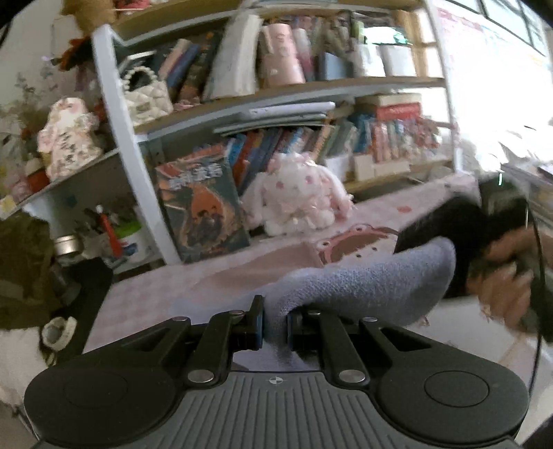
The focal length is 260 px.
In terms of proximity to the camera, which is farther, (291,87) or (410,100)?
(410,100)

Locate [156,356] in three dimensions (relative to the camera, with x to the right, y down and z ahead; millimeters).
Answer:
(-35, 34, 64)

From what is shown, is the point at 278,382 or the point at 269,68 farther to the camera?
the point at 269,68

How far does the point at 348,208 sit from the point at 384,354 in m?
0.531

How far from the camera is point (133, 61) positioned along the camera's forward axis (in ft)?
1.342

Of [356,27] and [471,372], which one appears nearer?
[471,372]

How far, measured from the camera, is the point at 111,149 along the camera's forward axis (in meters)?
0.518

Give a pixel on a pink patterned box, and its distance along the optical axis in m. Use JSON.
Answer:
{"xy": [349, 247], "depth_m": 0.488}

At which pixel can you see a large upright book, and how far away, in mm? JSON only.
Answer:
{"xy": [202, 207], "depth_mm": 542}

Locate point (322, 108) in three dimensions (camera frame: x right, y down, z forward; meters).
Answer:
(0.107, -0.303, 0.543)

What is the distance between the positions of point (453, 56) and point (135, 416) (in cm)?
135.4

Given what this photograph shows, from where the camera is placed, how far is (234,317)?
9.7 centimetres

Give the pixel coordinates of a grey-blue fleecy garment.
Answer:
[373, 279]

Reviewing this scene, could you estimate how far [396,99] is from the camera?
668 millimetres

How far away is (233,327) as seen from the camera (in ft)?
0.300

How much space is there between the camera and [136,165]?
1.600 ft

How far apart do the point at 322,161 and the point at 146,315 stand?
569 mm

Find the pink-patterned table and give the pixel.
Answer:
(214,276)

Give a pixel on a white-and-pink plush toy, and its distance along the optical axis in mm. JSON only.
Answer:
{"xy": [297, 197], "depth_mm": 539}

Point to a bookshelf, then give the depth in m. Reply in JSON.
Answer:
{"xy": [113, 114], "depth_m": 0.426}

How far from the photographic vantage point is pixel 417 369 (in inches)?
2.22

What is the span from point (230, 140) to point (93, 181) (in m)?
0.524

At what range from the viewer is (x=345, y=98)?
29.28 inches
